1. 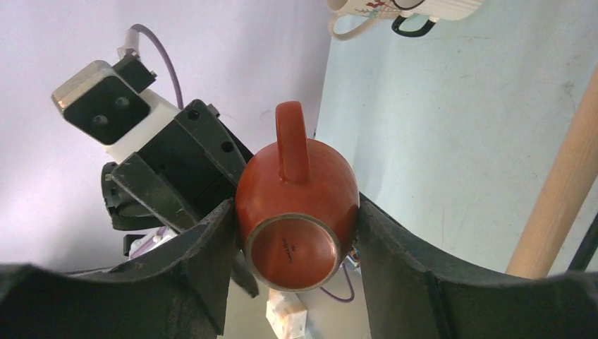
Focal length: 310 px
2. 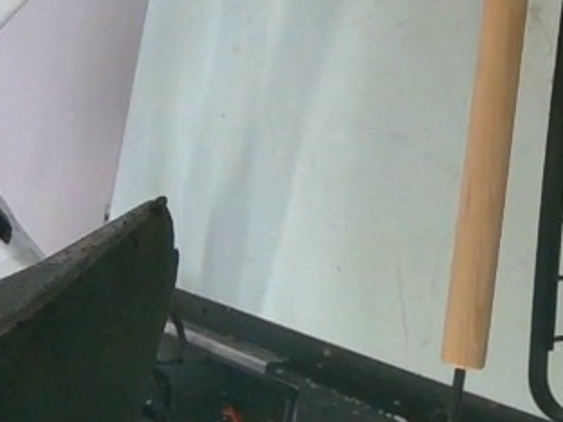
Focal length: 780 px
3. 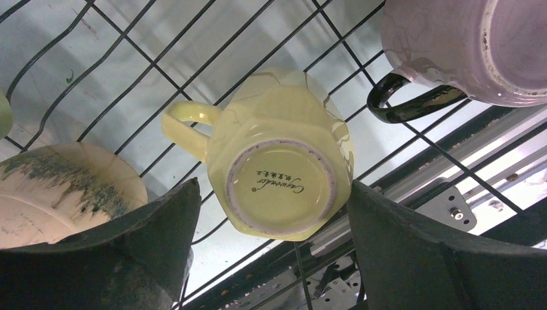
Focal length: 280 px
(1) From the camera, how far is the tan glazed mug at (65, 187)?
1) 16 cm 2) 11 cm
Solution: 1) 16 cm
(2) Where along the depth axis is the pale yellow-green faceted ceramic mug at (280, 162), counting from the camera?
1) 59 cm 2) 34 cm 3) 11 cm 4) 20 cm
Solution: 3) 11 cm
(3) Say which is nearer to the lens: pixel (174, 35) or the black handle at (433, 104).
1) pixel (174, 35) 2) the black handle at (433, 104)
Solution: 2) the black handle at (433, 104)
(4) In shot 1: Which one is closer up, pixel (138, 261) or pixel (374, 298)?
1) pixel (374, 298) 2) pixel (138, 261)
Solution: 2) pixel (138, 261)
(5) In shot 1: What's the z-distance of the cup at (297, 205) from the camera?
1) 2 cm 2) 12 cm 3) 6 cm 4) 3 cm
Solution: 2) 12 cm
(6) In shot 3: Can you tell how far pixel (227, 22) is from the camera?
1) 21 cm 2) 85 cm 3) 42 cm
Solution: 1) 21 cm
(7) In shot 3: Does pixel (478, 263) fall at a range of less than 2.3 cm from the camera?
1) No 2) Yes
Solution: 1) No
